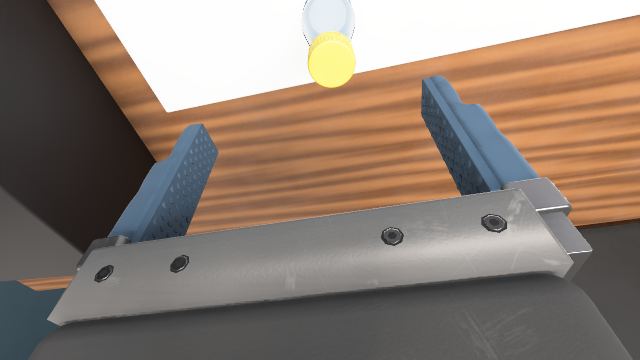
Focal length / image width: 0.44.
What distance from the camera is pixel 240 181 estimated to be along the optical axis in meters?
0.329

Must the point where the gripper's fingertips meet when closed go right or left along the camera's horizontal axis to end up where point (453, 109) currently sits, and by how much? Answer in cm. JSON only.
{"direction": "right", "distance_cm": 5.6}

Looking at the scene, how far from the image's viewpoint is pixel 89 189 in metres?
0.224

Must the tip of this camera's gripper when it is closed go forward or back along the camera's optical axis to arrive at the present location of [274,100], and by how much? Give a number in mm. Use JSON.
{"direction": "forward", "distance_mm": 110}

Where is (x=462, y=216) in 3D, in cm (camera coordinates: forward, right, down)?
(6.3, 3.1, 0.8)

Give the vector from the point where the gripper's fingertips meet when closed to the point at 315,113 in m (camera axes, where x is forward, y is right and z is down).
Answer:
(0.119, 0.001, -0.030)

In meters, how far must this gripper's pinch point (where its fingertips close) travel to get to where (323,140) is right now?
0.140

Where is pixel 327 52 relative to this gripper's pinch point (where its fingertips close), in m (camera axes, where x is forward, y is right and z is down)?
(-0.012, 0.008, -0.029)

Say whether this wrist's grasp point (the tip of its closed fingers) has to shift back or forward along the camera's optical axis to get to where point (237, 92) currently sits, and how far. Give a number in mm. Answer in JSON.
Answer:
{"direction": "forward", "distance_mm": 98}

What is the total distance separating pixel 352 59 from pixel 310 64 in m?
0.021

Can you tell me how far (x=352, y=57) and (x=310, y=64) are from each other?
0.021m

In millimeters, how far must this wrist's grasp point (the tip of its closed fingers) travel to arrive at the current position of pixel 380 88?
127

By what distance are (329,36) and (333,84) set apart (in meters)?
0.022

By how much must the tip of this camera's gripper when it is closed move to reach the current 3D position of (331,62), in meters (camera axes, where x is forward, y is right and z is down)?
(-0.009, 0.010, -0.026)

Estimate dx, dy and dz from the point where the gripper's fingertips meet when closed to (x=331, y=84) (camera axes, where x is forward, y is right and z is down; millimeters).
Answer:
(-1, 11, -17)

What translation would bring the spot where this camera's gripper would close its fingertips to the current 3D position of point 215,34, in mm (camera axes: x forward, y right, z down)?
(66, -73, -77)

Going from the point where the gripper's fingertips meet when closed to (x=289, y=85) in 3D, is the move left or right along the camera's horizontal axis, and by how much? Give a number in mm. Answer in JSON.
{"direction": "left", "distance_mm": 21}

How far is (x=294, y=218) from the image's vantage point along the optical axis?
37.4 cm

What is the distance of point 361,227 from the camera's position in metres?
0.067

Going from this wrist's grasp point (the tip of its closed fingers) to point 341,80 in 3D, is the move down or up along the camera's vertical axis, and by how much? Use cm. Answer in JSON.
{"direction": "up", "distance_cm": 1.9}
